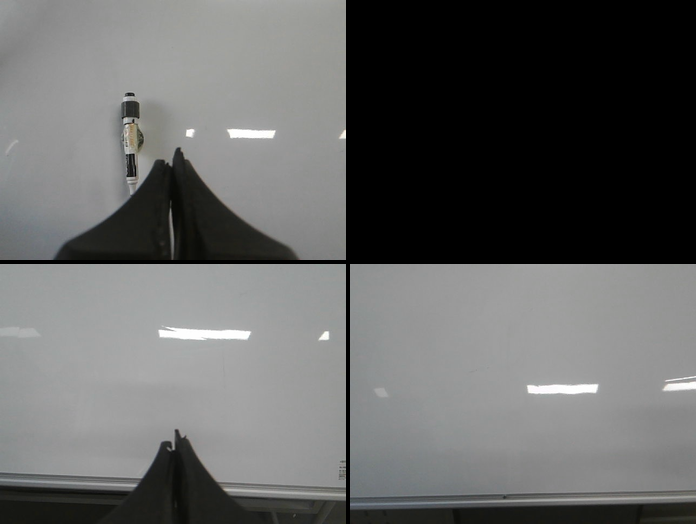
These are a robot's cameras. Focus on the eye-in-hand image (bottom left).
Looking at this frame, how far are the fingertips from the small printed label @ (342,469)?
The fingertips are 14.2 in from the small printed label @ (342,469).
